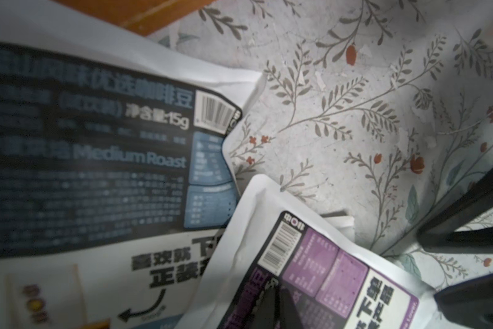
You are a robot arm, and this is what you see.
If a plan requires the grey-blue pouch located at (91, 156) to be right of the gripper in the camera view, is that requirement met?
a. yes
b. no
b. no
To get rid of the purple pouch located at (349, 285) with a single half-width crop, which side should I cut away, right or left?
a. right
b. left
a. right
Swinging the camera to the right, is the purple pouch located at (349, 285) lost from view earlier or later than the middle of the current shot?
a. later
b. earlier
a. later
